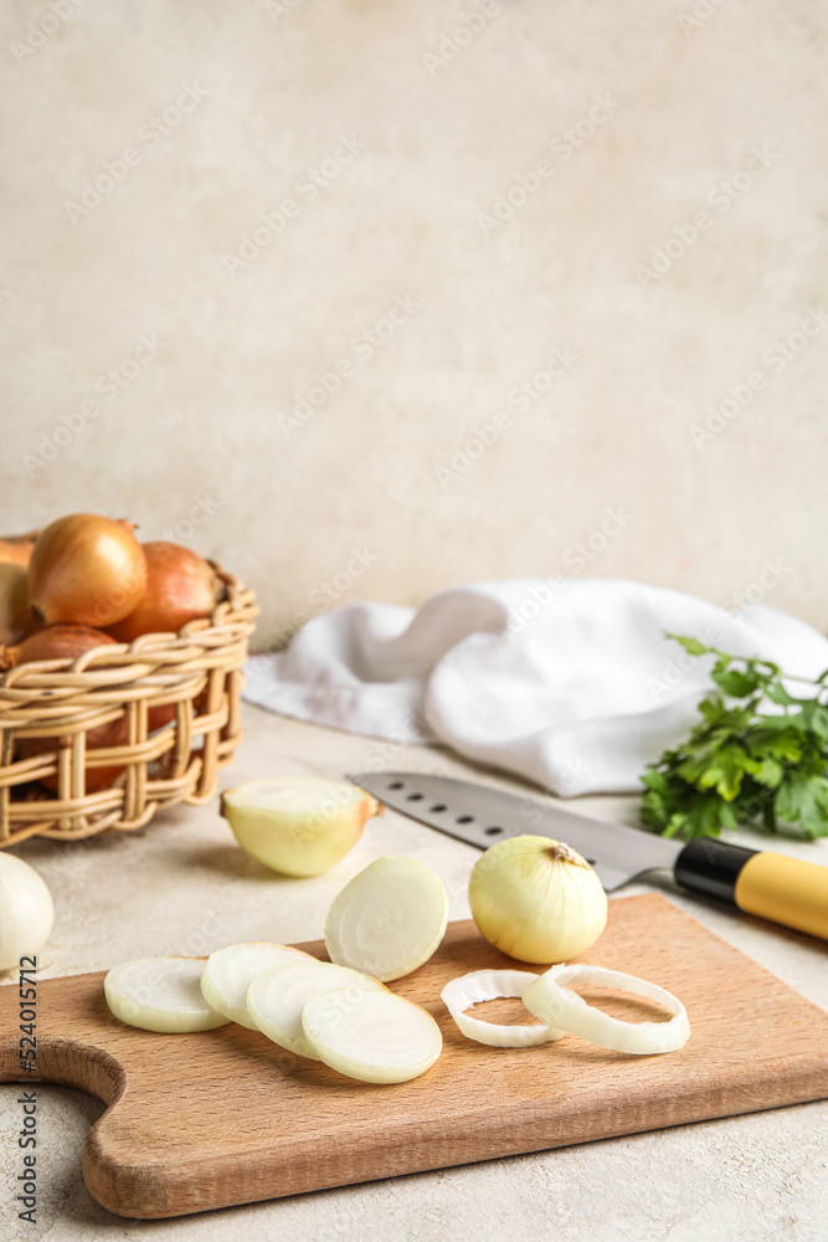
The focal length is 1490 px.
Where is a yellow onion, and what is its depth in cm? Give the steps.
Position in the image: (536, 899)
Edge pixels: (474, 868), (601, 932)
Span in the image = sqrt((601 - 474)^2 + (932 - 868)^2) = 142 px
Physical span: about 6.9 cm
Depth = focal length * physical span / span in the image = 1490 * 6.9 / 142 = 72.4 cm
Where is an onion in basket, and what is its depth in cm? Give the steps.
Position in the image: (86, 570)
Edge pixels: (29, 591), (143, 550)
Span in the image = sqrt((143 - 29)^2 + (591 - 550)^2) = 121 px
Physical span: about 7.0 cm
Depth = focal length * physical span / span in the image = 1490 * 7.0 / 121 = 86.2 cm
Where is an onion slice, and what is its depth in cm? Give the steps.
Position in the image: (600, 1021)
Edge pixels: (526, 989), (689, 1033)
Span in the image = sqrt((689 - 526)^2 + (1033 - 989)^2) = 169 px
Physical span: about 7.5 cm
Depth = focal length * physical span / span in the image = 1490 * 7.5 / 169 = 66.1 cm
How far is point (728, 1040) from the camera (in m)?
0.672
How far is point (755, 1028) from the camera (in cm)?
67.9
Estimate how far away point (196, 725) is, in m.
0.874
